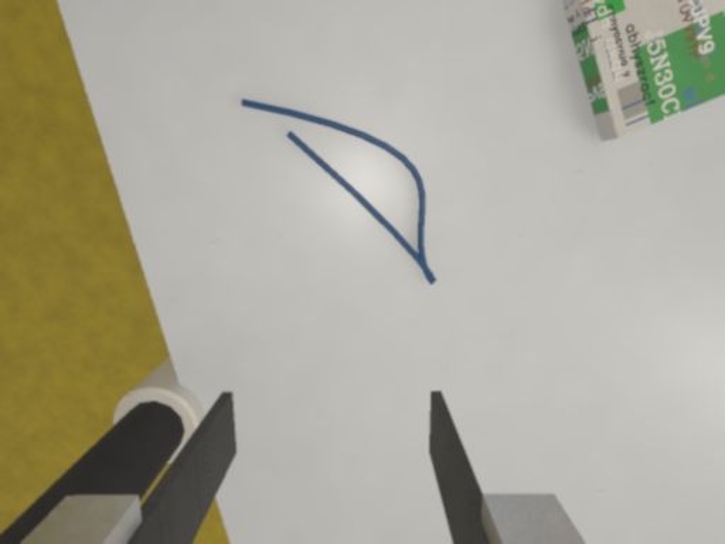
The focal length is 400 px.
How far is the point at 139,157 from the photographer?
376mm

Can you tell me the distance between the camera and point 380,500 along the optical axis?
455 mm

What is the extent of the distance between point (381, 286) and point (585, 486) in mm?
326

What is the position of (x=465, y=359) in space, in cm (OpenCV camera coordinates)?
(10.7, 9.1, 41.5)

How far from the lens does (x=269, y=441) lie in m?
0.440

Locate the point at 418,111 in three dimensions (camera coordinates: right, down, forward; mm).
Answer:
(51, -146, 363)

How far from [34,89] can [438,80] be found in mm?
1235

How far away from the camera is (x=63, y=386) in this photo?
1.269 m

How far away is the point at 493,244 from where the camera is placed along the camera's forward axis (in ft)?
1.275

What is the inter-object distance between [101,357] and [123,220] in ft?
1.462

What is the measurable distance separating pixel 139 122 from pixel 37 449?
1.480 meters

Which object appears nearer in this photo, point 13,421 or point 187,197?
point 187,197

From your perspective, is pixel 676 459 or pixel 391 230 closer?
pixel 391 230

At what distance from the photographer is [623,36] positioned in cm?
32.4

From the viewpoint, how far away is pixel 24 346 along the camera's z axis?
124.1cm

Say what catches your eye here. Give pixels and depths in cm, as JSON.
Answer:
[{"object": "box", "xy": [647, 58], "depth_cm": 32.7}]

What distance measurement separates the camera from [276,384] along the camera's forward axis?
0.425 meters

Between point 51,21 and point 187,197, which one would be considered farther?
point 51,21
